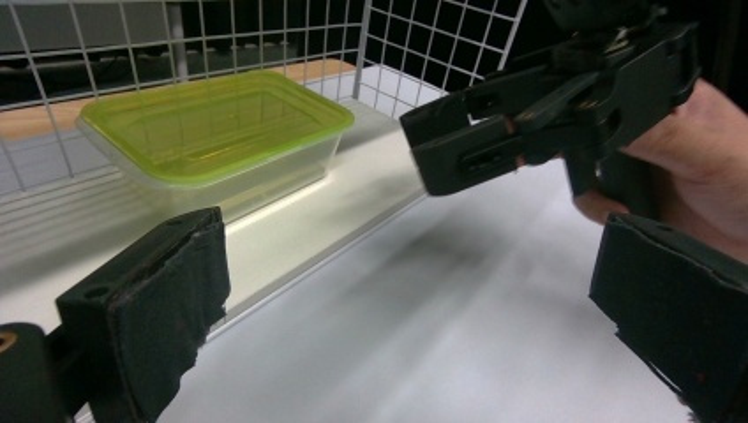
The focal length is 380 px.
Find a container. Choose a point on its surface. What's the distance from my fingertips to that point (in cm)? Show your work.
Where the fingertips would meet: at (406, 237), depth ≈ 11.4 cm
Container: at (221, 141), depth ≈ 31.0 cm
Ahead = object depth − fingertip depth = 31.0 − 11.4 = 19.6 cm
Right of the fingertips ≈ -13.3 cm
Down from the fingertips ≈ -6.4 cm
Distance = √(ahead² + right² + down²) = √(19.6² + (-13.3)² + (-6.4)²) = 24.5 cm
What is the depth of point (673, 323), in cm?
7.1
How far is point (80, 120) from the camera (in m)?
0.219
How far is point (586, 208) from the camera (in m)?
0.218
